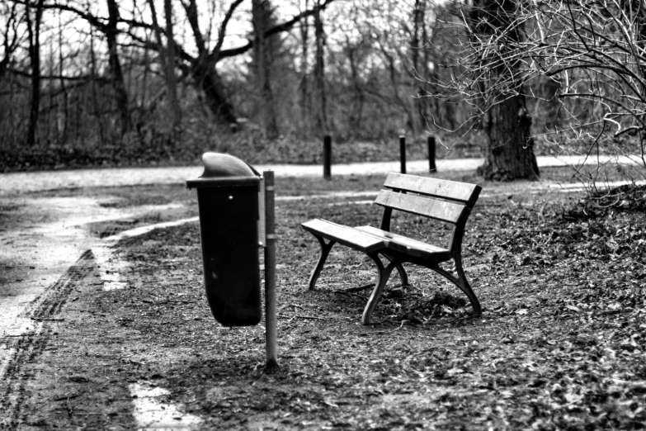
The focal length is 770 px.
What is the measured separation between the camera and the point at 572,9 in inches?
256

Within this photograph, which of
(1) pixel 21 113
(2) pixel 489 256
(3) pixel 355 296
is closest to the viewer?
(3) pixel 355 296

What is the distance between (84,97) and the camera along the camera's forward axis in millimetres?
21766

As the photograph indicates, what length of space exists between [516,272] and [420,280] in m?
0.84

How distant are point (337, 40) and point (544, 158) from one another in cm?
1172

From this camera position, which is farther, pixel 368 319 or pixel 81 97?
pixel 81 97

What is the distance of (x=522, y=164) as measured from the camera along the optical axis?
1375 centimetres

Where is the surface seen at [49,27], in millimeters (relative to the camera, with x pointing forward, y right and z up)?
(21219, -7586, 5198)

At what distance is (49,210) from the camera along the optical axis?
12.0 meters

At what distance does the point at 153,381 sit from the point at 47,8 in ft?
63.8

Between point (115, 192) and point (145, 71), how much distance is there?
8.35 metres

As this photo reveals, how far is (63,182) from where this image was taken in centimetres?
1623

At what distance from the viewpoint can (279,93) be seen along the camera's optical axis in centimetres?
3494

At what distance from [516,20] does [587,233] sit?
2.38m

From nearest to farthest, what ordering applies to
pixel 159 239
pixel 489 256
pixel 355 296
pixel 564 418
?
pixel 564 418 < pixel 355 296 < pixel 489 256 < pixel 159 239

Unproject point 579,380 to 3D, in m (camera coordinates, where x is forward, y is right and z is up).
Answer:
(3.80, 1.27, -0.82)

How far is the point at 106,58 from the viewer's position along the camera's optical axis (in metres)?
21.9

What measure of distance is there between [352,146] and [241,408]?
1995cm

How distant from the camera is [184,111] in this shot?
23.2 meters

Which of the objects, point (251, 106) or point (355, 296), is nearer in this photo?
point (355, 296)

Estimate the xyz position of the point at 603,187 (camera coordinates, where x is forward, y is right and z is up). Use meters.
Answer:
(9.53, 3.49, 0.35)

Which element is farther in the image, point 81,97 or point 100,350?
point 81,97

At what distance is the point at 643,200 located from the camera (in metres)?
7.97
